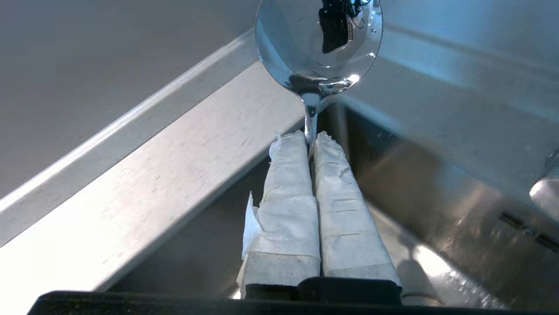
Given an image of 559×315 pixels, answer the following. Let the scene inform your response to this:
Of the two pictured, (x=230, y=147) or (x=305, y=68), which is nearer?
(x=305, y=68)

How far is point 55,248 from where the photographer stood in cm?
34.6

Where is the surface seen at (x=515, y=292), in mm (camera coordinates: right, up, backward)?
(302, -171, -358)

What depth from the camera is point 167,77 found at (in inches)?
16.12

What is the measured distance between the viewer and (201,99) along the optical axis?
43.7 cm

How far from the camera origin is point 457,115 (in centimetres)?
31.1

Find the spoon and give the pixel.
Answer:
(317, 43)

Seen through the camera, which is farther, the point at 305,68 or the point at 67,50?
the point at 67,50

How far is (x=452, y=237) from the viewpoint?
38.6cm

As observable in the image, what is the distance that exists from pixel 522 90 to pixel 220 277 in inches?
17.91

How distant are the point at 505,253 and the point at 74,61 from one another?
1.835 feet

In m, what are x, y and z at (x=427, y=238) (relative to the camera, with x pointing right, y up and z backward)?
(0.229, -0.124, -0.437)

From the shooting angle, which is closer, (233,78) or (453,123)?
(453,123)

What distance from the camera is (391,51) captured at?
38.9cm

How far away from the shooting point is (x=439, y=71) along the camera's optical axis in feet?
1.146

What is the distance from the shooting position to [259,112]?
0.388 metres

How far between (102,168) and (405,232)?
1.568 ft

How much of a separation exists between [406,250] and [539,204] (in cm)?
22.5
